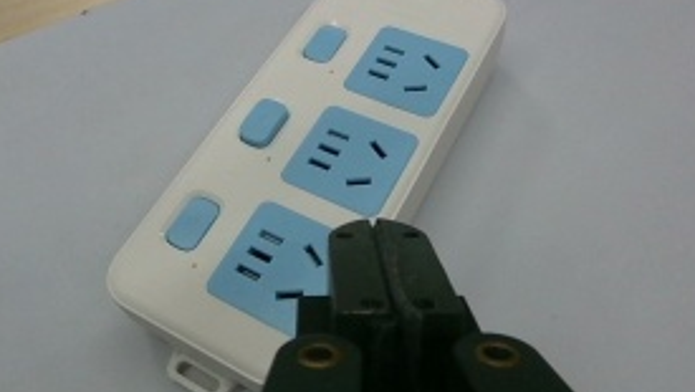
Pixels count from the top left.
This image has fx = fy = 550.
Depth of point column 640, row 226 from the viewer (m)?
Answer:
0.193
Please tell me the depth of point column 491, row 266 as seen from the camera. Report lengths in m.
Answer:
0.187
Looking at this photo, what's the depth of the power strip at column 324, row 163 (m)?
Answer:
0.176
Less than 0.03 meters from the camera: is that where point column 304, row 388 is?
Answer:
no
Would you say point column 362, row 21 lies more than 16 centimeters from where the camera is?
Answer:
yes
